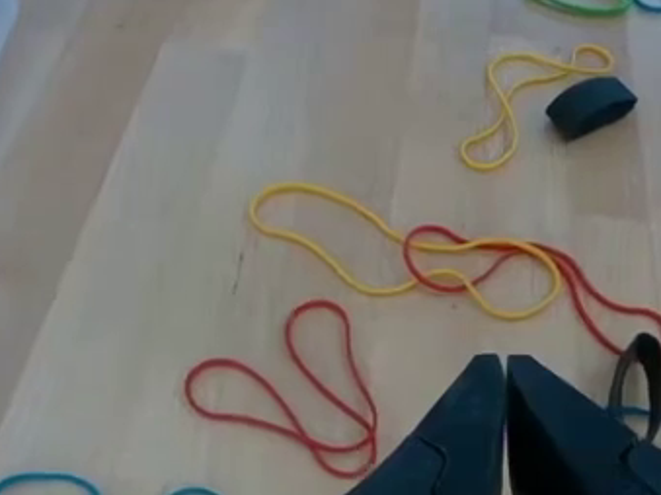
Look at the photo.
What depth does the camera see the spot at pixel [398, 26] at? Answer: About 15.6in from the camera.
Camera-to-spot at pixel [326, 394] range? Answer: Looks like 10.6in.
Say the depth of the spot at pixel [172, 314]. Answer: Looks like 11.4in.
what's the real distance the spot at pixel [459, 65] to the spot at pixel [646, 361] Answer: approx 8.2in
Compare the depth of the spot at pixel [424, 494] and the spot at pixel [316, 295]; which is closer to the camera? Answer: Going with the spot at pixel [424, 494].
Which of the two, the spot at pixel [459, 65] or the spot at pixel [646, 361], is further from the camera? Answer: The spot at pixel [459, 65].
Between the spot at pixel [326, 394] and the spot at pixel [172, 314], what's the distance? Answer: Around 3.0in.
